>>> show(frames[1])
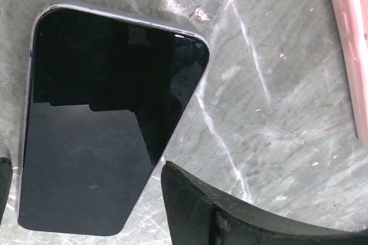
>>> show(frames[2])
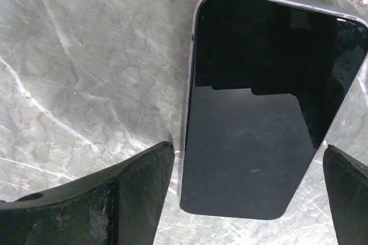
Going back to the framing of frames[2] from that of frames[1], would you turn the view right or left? left
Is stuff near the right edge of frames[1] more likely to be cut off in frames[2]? yes
